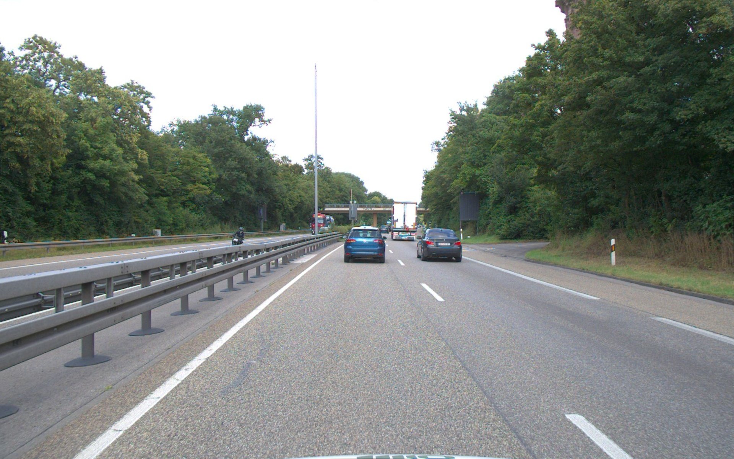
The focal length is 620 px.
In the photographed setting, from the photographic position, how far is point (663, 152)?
24.1 metres

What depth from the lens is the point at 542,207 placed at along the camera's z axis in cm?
4970

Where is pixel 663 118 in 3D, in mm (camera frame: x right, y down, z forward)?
(10138, -3566, 21539)

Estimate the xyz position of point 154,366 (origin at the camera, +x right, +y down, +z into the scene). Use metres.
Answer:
(-2.38, 1.46, 6.73)

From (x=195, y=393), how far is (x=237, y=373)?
909mm

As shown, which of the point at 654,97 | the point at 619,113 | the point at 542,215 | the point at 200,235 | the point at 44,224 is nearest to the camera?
the point at 654,97

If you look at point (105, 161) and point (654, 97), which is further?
point (105, 161)

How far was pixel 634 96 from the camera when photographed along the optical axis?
70.6 ft

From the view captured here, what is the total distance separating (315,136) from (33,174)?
2120 centimetres

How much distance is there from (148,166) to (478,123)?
36.1m

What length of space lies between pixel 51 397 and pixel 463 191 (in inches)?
2540

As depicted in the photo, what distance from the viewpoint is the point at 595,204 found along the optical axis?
3399cm

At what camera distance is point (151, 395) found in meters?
5.63

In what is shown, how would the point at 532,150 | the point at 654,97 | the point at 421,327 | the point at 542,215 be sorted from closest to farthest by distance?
the point at 421,327
the point at 654,97
the point at 532,150
the point at 542,215

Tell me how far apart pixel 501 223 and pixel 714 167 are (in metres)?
32.8

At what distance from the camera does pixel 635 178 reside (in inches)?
1073

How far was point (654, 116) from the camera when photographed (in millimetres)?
20935

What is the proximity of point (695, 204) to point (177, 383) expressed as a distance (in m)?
21.4

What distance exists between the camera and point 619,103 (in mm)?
23019

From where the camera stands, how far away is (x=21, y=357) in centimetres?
499

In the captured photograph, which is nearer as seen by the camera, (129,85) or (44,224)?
(44,224)

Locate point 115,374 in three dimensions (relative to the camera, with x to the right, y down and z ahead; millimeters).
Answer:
(-2694, 1481, 6453)

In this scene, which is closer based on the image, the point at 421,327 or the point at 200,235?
the point at 421,327
